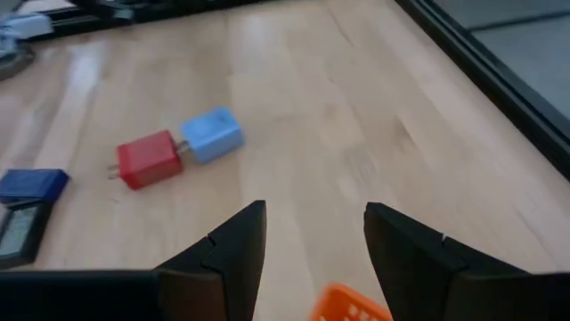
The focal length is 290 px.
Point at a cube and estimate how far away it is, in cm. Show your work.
Location: (212, 134)
Endpoints: (189, 145), (236, 122)
Size in the image = sqrt((236 - 189)**2 + (145 - 122)**2) = 52 px
Real size ~ 5.4 cm
Distance = focal length * real size / size in the image = 290 * 5.4 / 52 = 30.1 cm
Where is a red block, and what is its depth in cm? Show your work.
Location: (149, 160)
Endpoints: (119, 170), (176, 150)
Size in the image = sqrt((176 - 119)**2 + (170 - 150)**2) = 60 px
Real size ~ 5.6 cm
Distance = focal length * real size / size in the image = 290 * 5.6 / 60 = 27.1 cm
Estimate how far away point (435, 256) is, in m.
0.063
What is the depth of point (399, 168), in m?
0.287
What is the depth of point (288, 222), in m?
0.261
